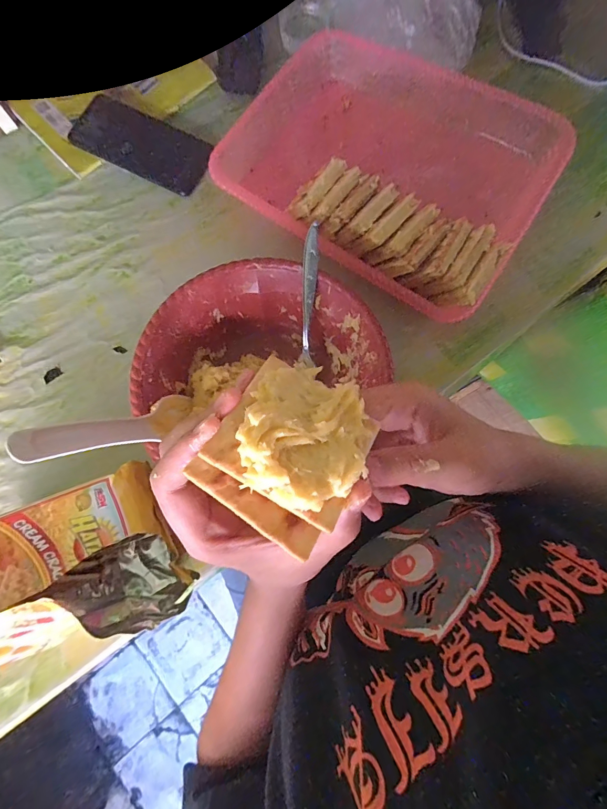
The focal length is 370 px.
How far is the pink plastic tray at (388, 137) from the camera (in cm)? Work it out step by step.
Edge pixels: (272, 79), (524, 235)
Actual size across the view ≈ 32.1 cm
Size in pixels = sqrt((524 - 272)^2 + (235 - 79)^2) = 296 px
Depth = focal length * actual size / size in pixels = 370 * 32.1 / 296 = 40.1 cm
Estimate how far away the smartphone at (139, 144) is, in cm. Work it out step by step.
Edge pixels: (78, 117), (204, 175)
Actual size across the view ≈ 16.3 cm
Size in pixels = sqrt((204 - 78)^2 + (175 - 117)^2) = 139 px
Depth = focal length * actual size / size in pixels = 370 * 16.3 / 139 = 43.4 cm
